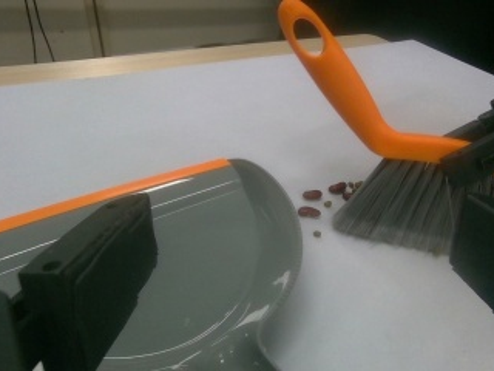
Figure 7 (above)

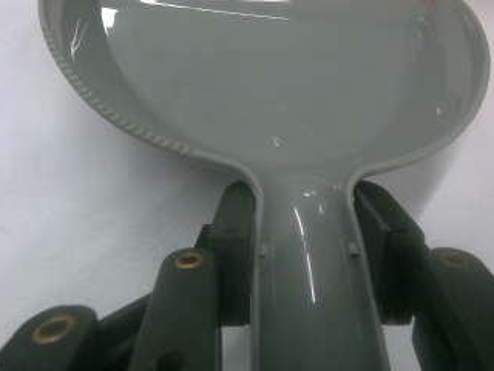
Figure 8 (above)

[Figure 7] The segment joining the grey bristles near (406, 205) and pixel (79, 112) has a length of twenty-nine centimetres.
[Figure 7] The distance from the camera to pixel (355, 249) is twenty-two centimetres.
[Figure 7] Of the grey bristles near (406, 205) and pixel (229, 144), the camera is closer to the grey bristles near (406, 205).
